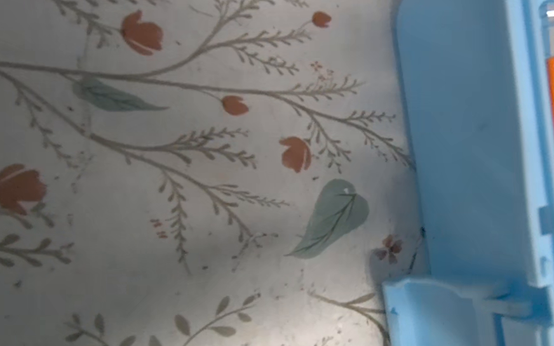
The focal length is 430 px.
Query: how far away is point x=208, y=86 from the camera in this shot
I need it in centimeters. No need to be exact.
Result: That's 15 cm.
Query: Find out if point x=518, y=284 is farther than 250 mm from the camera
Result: No
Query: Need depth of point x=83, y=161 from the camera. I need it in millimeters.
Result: It's 143 mm away.
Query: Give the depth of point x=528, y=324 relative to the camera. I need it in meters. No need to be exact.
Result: 0.09 m.
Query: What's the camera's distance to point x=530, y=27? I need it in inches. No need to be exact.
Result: 4 in.
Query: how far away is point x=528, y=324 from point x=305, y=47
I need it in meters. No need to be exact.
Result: Around 0.11 m.
